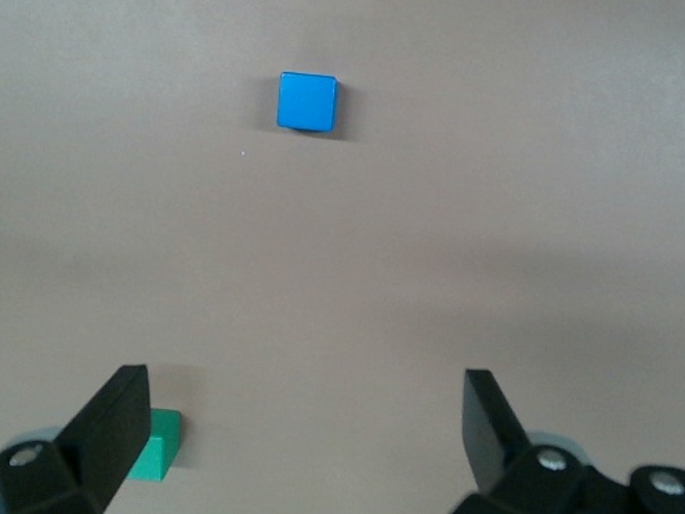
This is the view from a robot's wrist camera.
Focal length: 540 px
Give the distance from the end effector fingertips to the blue block located at x=308, y=96. In centimetres, please. No need to be exact.
=> Estimated at 35 cm.
